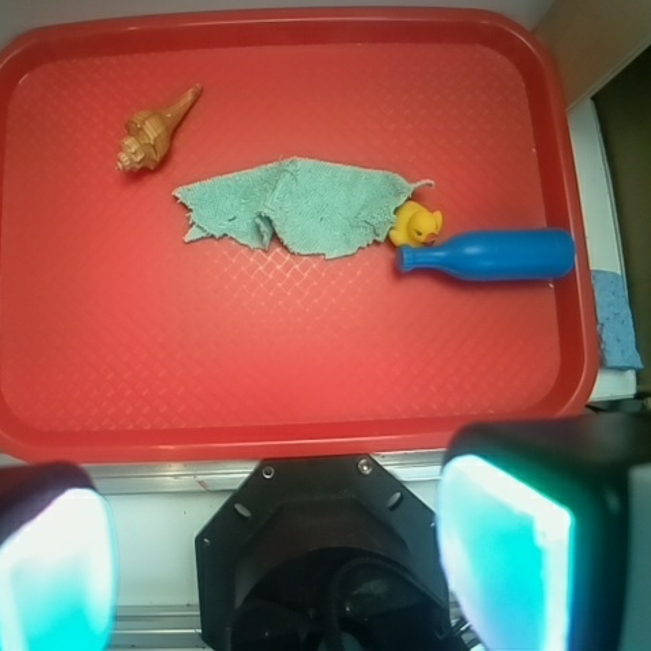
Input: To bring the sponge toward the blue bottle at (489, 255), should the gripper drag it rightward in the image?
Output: no
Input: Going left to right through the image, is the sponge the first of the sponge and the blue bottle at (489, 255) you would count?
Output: no
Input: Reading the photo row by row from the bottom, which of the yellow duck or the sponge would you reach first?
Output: the sponge
